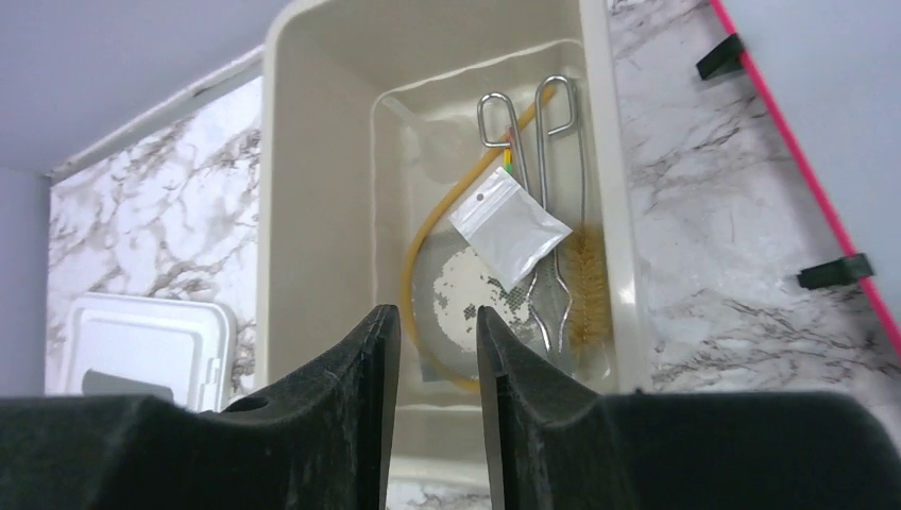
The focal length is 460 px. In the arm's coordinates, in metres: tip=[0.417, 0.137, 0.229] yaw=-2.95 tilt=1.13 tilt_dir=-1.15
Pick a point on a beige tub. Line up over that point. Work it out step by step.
Beige tub: at (319, 213)
Spot straight below the gripper: (564, 335)
Gap right in the picture ≈ -0.145 m
Gap up in the picture ≈ 0.083 m
Picture right, in the arm's axes = (cos(yaw), sin(yaw)) = (cos(-2.95), sin(-2.95)) = (-0.982, -0.190)
Picture up, in the arm's axes = (-sin(yaw), cos(yaw)) = (0.190, -0.982)
Move = gap right · picture right + gap up · picture up = -0.145 · (-0.982, -0.190) + 0.083 · (0.190, -0.982) = (0.158, -0.054) m
New position = tip + move = (0.417, 0.137) + (0.158, -0.054) = (0.575, 0.083) m
Length of the move = √(0.158² + (-0.054)²) = 0.167 m
Lined up already (within 0.02 m)? 0.167 ≥ 0.02, so no
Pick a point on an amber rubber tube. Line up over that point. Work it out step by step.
Amber rubber tube: at (421, 237)
Spot straight below the gripper: (564, 335)
Gap right in the picture ≈ -0.115 m
Gap up in the picture ≈ 0.083 m
Picture right, in the arm's axes = (cos(yaw), sin(yaw)) = (cos(-2.95), sin(-2.95)) = (-0.982, -0.190)
Picture up, in the arm's axes = (-sin(yaw), cos(yaw)) = (0.190, -0.982)
Move = gap right · picture right + gap up · picture up = -0.115 · (-0.982, -0.190) + 0.083 · (0.190, -0.982) = (0.129, -0.060) m
New position = tip + move = (0.417, 0.137) + (0.129, -0.060) = (0.546, 0.077) m
Length of the move = √(0.129² + (-0.060)²) = 0.142 m
Lined up already (within 0.02 m)? 0.142 ≥ 0.02, so no
